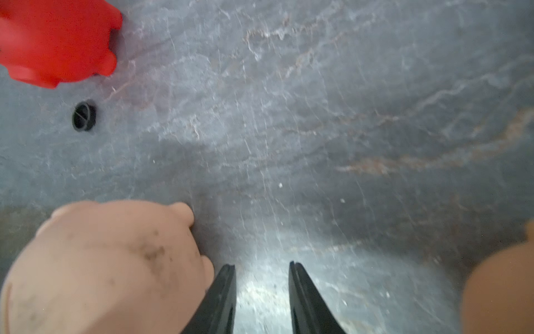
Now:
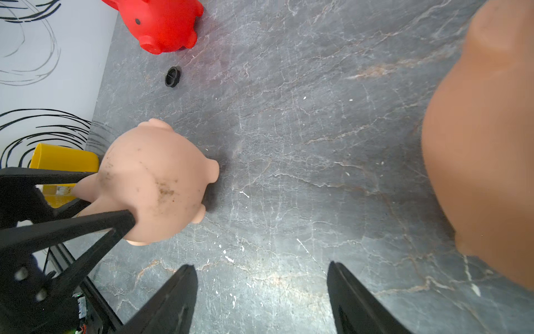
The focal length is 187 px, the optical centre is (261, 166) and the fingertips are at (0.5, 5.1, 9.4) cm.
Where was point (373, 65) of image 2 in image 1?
[369, 157]
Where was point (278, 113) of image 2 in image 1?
[245, 200]
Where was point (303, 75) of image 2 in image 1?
[276, 152]
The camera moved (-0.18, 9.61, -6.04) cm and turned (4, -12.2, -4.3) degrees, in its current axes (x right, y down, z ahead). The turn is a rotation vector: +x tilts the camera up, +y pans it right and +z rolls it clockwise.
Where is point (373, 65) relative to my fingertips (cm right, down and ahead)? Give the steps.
Same point in image 1: (369, 157)
Lens distortion: small
Without the rotation = (369, 157) rotated by (-4, 12.2, 4.3) degrees = (431, 181)
Shift in y = 181 − 65 = 116 px
Pixels from centre = 181 − 166 = 15 px
Depth = (focal length × move down − pixels from centre × move ahead) / shift = (187 × 9.61 − 15 × (-6.04)) / 116 = (1797.07 − (-90.6)) / 116 = 1887.67 / 116 = 16.3 cm
Right of the camera ≈ 9.8 cm
Down from the camera ≈ -8.2 cm
From the fingertips = (right, down, depth) − fingertips = (9.8, -8.2, 16.3) − (0.5, 5.1, 9.4) = (9.3, -13.3, 6.9) cm
Between the fingers? no
